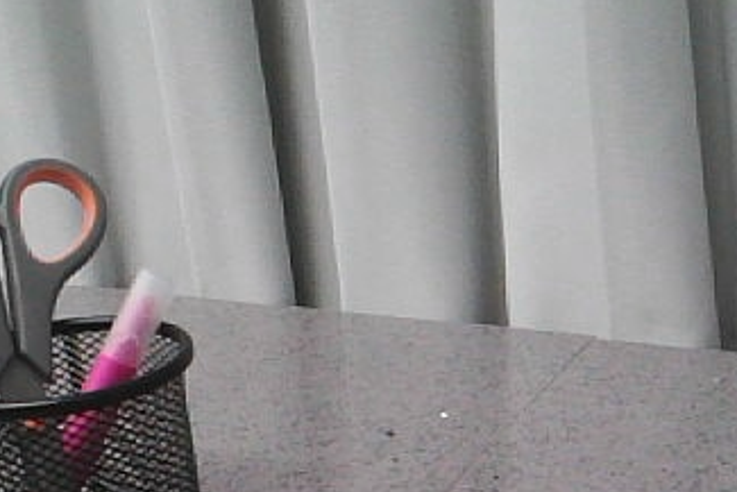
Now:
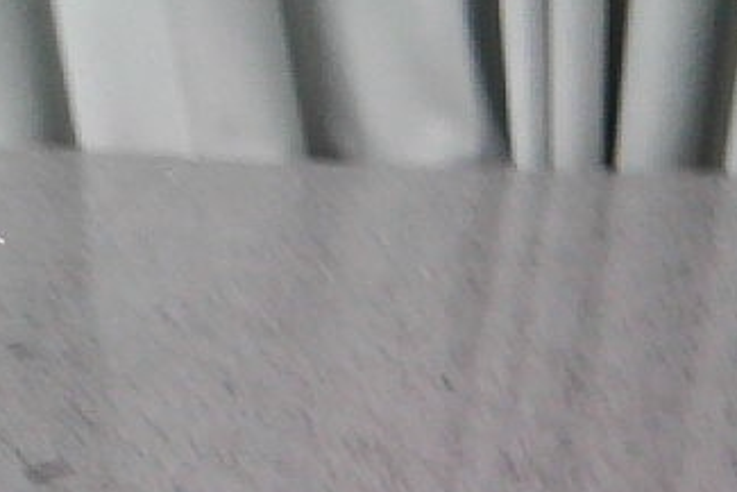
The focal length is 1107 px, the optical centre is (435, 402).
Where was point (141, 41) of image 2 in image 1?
[576, 237]
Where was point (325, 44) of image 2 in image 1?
out of view
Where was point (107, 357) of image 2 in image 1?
out of view
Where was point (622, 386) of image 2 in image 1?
out of view
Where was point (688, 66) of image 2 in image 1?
out of view
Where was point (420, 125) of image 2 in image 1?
out of view
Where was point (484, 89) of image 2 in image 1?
out of view
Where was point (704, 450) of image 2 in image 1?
out of view
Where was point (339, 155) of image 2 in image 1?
out of view
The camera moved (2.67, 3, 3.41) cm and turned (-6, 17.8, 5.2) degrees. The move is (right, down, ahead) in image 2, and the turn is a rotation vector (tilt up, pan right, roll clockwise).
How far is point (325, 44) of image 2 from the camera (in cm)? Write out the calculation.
Match in image 1: out of view, so can't triangulate
Estimated depth ≈ 61.8 cm
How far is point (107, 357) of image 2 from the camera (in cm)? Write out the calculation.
Match in image 1: out of view, so can't triangulate
Estimated depth ≈ 39.0 cm
